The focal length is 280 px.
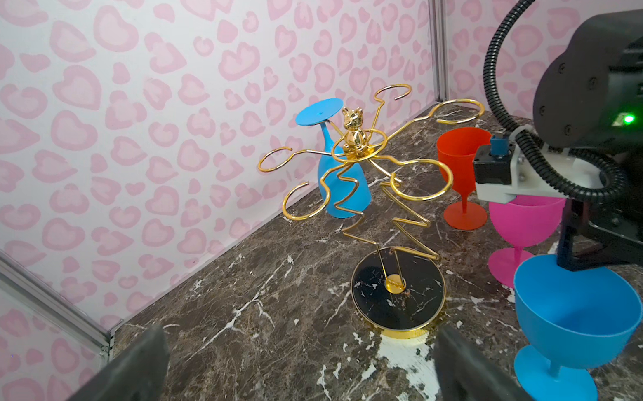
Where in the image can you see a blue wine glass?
(340, 192)

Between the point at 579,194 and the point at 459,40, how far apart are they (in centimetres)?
79.7

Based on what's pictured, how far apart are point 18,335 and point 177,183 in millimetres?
382

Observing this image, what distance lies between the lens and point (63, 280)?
0.572 m

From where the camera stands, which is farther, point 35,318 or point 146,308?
point 146,308

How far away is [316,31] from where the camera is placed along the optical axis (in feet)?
2.206

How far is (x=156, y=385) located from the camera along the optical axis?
0.086 metres

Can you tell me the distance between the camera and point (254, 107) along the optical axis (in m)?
0.660

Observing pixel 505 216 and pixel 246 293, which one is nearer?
pixel 505 216

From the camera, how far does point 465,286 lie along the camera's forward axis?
489mm

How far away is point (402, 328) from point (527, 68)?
719 mm

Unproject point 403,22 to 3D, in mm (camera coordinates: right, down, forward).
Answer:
(233, -483, 797)

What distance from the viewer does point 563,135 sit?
187 mm

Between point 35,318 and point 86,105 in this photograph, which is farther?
point 35,318

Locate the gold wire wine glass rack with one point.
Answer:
(358, 159)

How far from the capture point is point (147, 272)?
667 mm

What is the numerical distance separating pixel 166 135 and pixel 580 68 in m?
0.641

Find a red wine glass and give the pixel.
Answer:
(463, 163)

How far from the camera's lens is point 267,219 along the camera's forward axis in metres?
0.770

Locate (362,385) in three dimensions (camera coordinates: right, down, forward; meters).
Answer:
(0.057, 0.252, 0.430)
